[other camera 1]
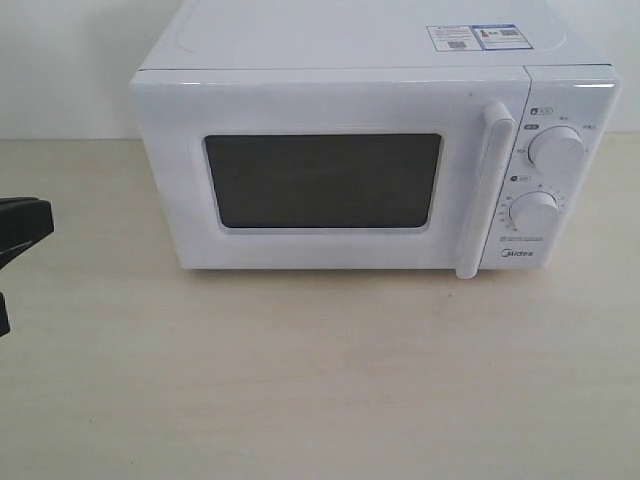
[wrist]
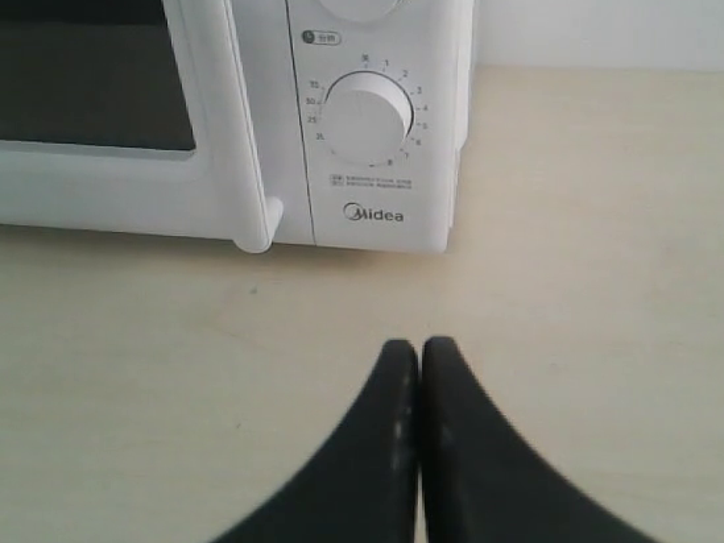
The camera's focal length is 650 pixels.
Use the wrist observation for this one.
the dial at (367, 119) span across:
4.3 cm
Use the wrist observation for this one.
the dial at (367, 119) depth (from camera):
31.9 cm
